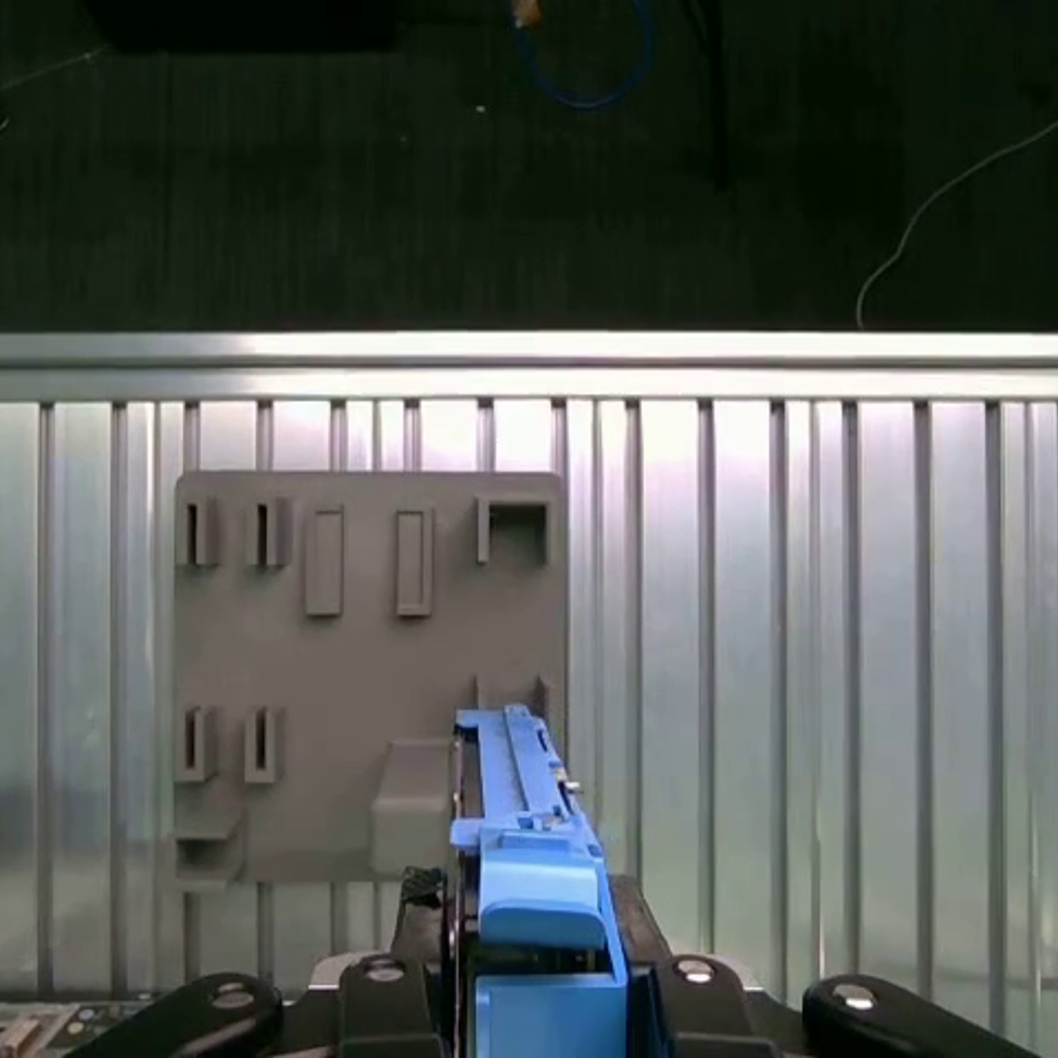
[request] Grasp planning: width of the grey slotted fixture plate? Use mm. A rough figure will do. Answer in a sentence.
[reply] The estimated width of the grey slotted fixture plate is 205 mm.
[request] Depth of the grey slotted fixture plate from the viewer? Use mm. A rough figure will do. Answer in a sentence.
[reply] The grey slotted fixture plate is at a depth of 459 mm.
